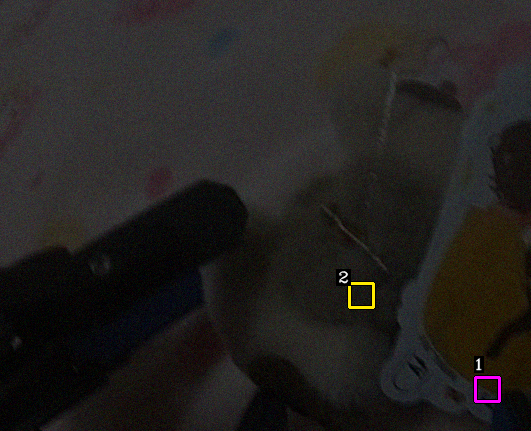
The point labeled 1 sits 10 centimeters from the camera.
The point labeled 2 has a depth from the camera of 11 centimeters.
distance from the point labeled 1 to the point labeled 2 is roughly 4 centimeters
